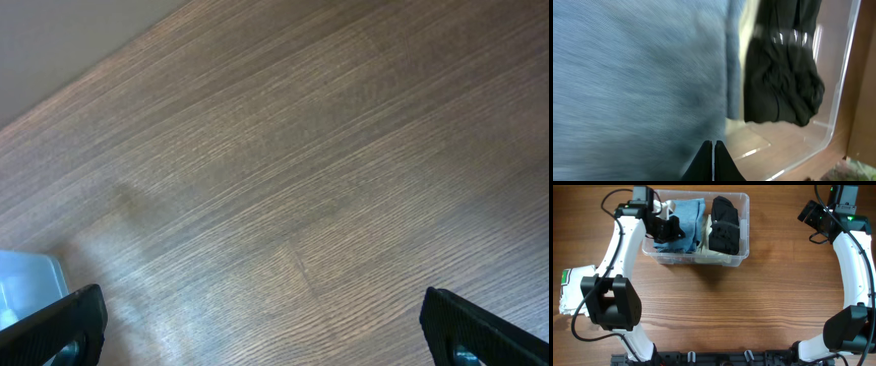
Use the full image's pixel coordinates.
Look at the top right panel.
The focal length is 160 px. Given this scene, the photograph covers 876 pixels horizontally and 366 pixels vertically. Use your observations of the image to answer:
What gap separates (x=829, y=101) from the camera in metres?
0.24

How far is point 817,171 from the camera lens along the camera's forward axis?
62.6 cm

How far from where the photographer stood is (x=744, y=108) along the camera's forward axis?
0.20 m

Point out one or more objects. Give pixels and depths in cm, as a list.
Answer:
- black garment (781,86): 18.5 cm
- container wall (838,95): 23.9 cm
- blue cloth (629,75): 10.0 cm

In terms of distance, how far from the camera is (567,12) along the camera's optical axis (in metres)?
0.08

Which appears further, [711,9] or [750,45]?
[750,45]

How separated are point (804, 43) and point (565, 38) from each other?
0.642ft

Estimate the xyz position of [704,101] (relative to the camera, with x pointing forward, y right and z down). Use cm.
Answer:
(13.7, -0.9, 0.9)

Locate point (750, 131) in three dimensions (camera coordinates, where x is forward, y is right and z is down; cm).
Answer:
(22.6, 4.9, 5.7)

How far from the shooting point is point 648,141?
0.11 meters

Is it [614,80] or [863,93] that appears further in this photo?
[863,93]

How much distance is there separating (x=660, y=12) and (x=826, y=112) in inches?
10.42

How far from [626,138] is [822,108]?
267 millimetres

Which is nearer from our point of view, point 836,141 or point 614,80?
point 614,80

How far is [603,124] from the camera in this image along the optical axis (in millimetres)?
96

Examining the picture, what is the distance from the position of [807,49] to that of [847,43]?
9.9 centimetres

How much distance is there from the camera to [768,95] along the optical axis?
0.19 m

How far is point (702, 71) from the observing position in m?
0.13
